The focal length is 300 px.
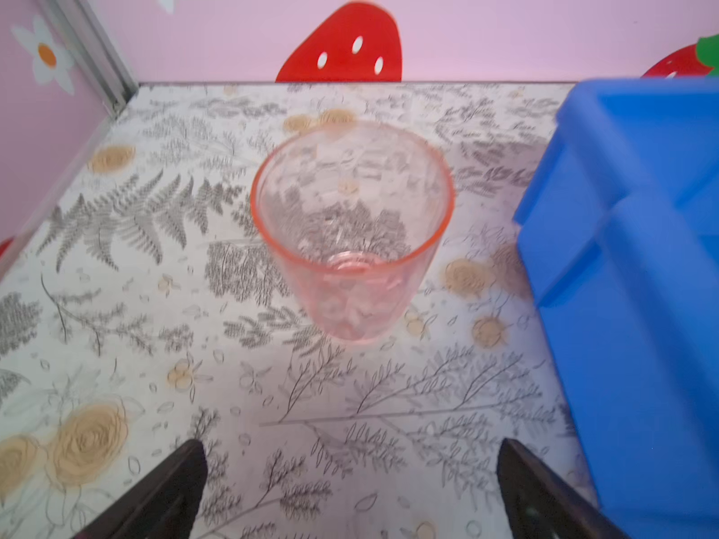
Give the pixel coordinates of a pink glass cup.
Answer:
(351, 234)

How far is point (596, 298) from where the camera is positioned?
5.19 inches

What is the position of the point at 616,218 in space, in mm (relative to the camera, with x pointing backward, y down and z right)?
(-108, -16, 90)

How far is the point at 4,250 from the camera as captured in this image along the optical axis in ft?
0.812

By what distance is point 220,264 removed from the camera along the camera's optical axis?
0.717ft

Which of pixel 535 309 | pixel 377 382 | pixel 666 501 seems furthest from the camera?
pixel 535 309

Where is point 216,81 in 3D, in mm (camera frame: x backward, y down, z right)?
(-391, -223, -182)

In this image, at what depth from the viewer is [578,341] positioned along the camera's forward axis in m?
0.149

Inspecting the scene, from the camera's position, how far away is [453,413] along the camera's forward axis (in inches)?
6.43

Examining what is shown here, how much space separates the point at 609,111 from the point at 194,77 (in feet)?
1.422

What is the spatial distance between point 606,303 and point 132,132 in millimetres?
405

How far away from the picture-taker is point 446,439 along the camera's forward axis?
15.7 cm

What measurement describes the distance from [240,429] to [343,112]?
0.288 metres

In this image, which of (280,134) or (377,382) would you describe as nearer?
(377,382)

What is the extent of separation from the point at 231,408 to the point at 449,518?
0.404ft

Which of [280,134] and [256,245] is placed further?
[280,134]

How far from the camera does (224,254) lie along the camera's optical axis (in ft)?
0.735

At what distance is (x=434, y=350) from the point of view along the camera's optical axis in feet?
0.599
